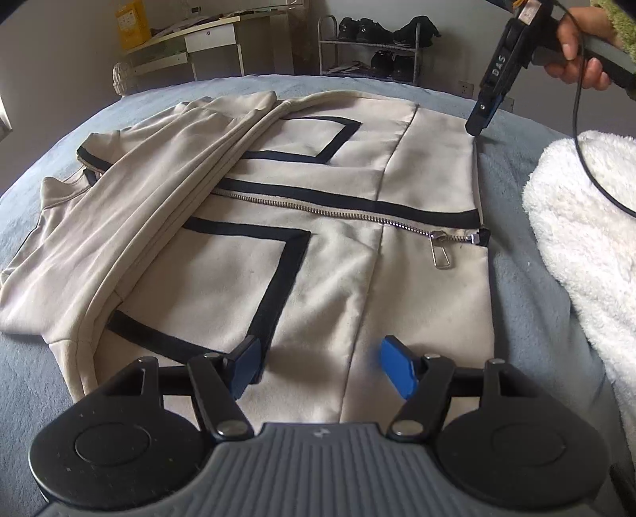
Let me know the depth of the shoe rack seen at (377, 48).
107 cm.
Does the beige zip jacket seen at (325, 253) or the desk seen at (206, 43) sit farther from the camera?
The desk.
What distance separates the grey-blue bed seen at (528, 302) from the camera?
17 cm.
